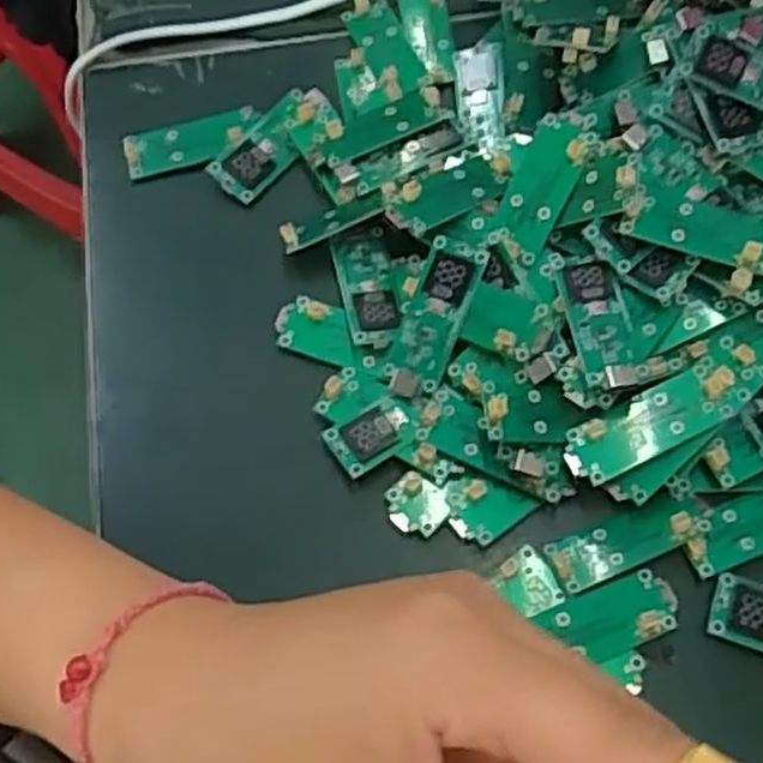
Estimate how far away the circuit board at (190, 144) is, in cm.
33.0
